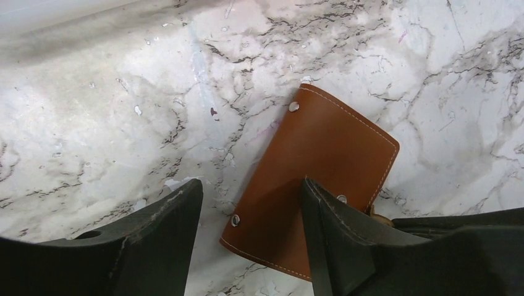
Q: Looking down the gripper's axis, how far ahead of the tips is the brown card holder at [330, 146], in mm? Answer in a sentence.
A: Projected onto the approach axis, the distance from the fingertips to the brown card holder comes to 22 mm.
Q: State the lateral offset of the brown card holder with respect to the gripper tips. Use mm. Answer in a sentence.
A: Relative to the jaws, the side-to-side position of the brown card holder is 46 mm right.
